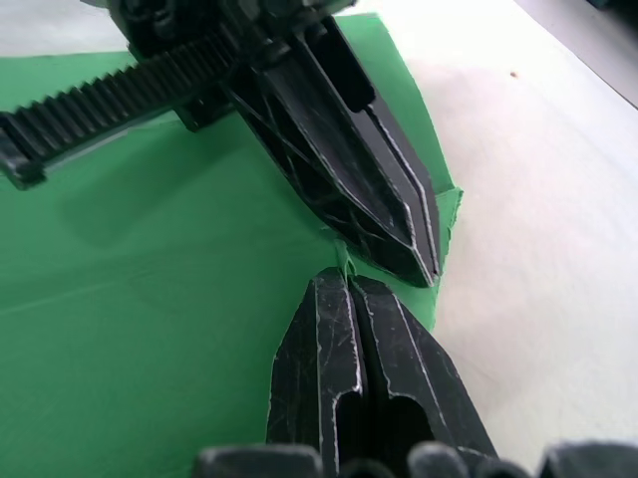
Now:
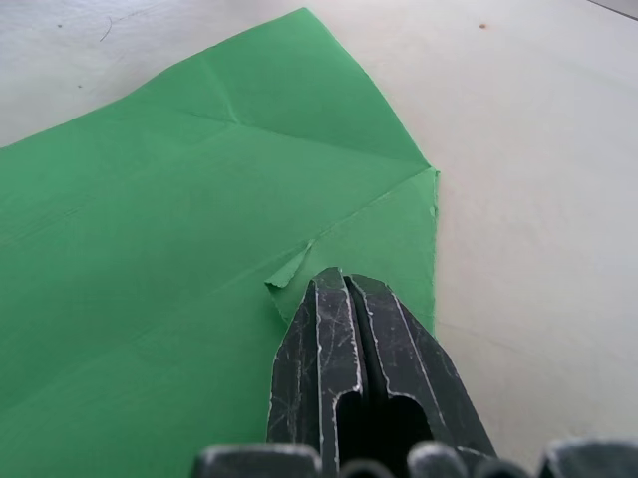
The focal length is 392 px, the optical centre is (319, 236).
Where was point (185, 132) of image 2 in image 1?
hidden
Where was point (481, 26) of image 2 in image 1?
[513, 74]
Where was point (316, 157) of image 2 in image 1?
hidden
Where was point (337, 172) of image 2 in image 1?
hidden
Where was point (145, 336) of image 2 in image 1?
[146, 280]
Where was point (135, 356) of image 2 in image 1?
[132, 298]
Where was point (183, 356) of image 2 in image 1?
[185, 310]
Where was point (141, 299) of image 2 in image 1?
[147, 241]
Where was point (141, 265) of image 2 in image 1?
[152, 206]
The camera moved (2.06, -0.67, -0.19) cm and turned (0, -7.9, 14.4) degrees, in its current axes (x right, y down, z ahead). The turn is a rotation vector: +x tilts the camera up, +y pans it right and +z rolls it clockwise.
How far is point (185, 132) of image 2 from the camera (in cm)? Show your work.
Match in image 1: hidden, so can't triangulate
Estimated depth ≈ 13.9 cm
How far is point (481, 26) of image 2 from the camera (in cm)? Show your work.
Match in image 1: (513, 74)
Lens distortion: small
With the camera's turn undone = (513, 74) rotated by (0, 7.9, -14.4) degrees = (533, 8)
Shift in x = 533 - 481 = 52 px
Pixels from centre = 533 - 319 = 214 px
Depth = (focal length * move right - pixels from centre * move ahead) / shift = (392 * 2.06 - 214 * (-0.19)) / 52 = (807.52 - (-40.66)) / 52 = 848.18 / 52 = 16.3 cm
